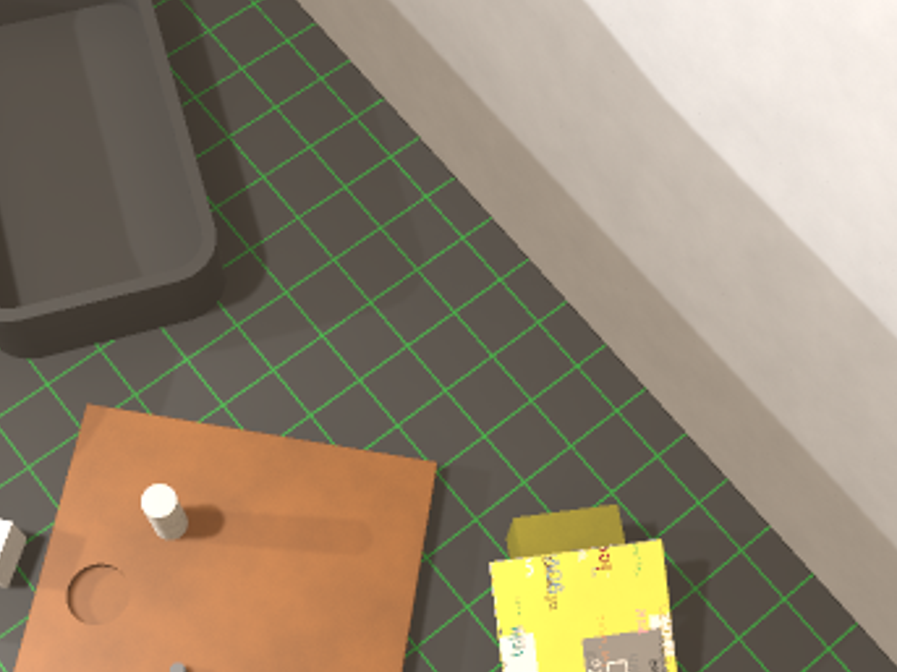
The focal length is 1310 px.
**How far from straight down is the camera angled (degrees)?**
24

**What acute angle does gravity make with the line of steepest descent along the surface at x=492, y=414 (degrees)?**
90

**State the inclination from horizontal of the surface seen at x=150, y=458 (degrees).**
0

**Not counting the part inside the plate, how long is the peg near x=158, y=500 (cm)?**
5

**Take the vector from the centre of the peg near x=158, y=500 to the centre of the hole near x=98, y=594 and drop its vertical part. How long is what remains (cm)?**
6

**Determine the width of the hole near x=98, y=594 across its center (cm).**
4

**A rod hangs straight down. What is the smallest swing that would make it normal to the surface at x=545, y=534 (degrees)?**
0

